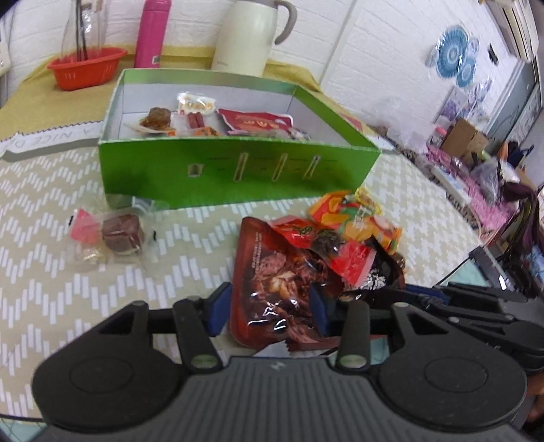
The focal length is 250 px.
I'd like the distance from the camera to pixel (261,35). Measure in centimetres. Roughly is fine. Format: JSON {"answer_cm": 45}
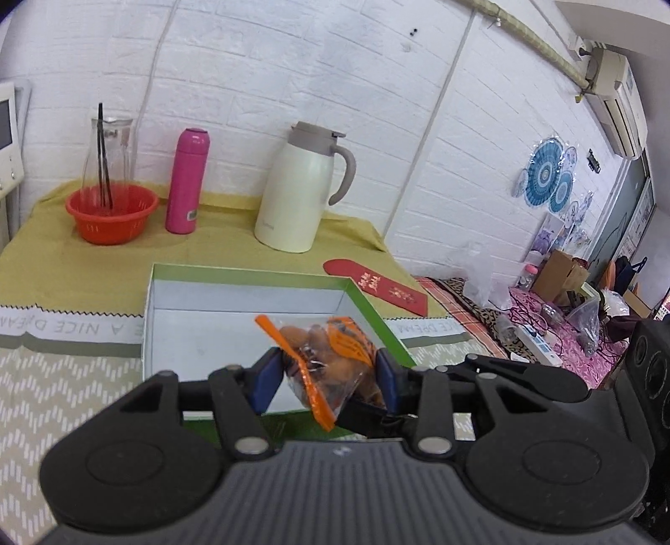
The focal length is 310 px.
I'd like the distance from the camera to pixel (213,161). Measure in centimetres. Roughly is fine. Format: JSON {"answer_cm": 57}
